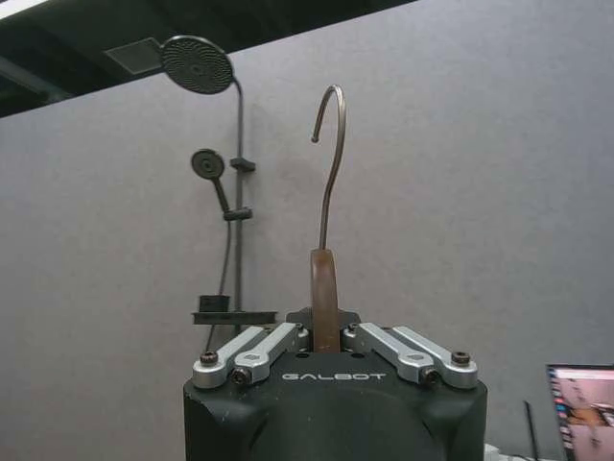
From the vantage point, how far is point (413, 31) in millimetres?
1268

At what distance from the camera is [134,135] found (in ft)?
5.43

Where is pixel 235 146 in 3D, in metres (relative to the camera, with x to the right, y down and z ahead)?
(-0.259, -0.335, 1.458)

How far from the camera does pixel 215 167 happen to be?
4.083ft

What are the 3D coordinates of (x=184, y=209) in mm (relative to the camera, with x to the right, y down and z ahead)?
(-468, -91, 1495)

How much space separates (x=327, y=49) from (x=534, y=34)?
0.67 m

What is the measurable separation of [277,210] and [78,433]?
4.019 feet

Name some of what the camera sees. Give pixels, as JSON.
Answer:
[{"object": "metal hook", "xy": [342, 134]}]

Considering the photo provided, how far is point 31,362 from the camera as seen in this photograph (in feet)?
5.45

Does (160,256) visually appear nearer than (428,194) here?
No

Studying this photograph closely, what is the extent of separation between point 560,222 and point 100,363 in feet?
5.63

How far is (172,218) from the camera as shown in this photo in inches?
59.45

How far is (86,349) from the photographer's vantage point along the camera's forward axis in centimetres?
156.3

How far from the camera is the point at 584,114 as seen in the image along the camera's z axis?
3.442ft

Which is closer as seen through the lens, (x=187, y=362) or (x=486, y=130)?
(x=486, y=130)

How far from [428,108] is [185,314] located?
112.8cm

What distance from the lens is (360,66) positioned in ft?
4.33
